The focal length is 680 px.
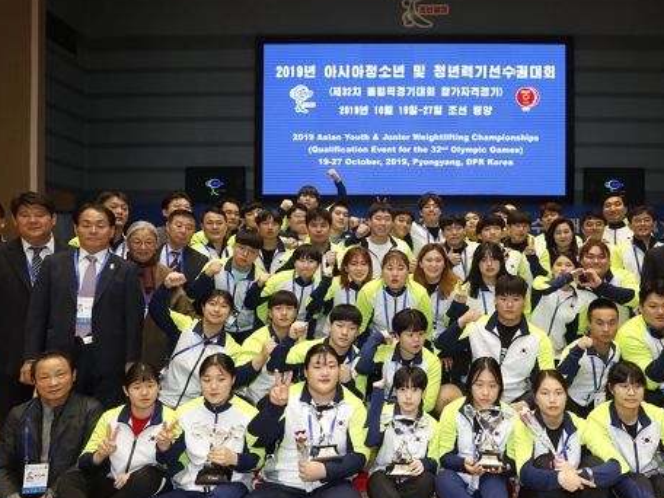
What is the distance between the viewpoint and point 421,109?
9.90 metres

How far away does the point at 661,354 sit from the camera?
12.1 ft

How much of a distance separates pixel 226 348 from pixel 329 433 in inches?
40.2

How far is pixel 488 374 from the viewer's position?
11.2 feet

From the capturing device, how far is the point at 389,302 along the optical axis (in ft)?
14.6

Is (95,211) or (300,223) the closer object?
(95,211)

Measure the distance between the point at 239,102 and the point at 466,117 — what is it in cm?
347

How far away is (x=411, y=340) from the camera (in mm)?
3831

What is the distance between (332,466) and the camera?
330cm

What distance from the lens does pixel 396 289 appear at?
14.3ft

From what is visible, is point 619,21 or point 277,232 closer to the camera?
point 277,232

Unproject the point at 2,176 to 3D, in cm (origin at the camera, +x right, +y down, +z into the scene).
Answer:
(-448, -98, 984)

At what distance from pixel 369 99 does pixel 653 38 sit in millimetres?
4407

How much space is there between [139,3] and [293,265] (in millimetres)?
7660

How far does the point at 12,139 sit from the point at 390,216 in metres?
6.79

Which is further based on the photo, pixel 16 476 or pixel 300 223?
pixel 300 223

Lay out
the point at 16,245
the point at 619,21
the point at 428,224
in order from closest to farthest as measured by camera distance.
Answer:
the point at 16,245
the point at 428,224
the point at 619,21

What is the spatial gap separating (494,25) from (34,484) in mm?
8824

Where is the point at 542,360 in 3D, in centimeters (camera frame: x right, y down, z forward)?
(126, 67, 393)

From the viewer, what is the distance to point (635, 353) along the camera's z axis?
12.9ft

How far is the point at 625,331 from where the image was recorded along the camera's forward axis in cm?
398

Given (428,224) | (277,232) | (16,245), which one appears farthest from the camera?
(428,224)

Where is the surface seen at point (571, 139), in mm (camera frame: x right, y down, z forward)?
(3493, -1607, 9639)
